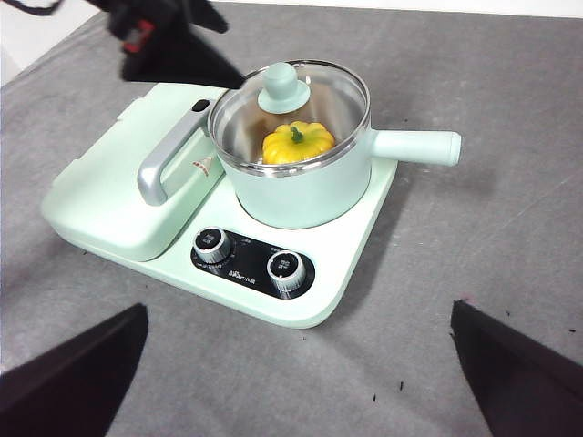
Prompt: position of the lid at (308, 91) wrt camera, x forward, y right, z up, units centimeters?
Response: (37.9, 0.9, 11.6)

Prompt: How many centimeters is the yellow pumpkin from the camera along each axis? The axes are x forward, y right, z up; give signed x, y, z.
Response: (42.2, -0.2, 7.8)

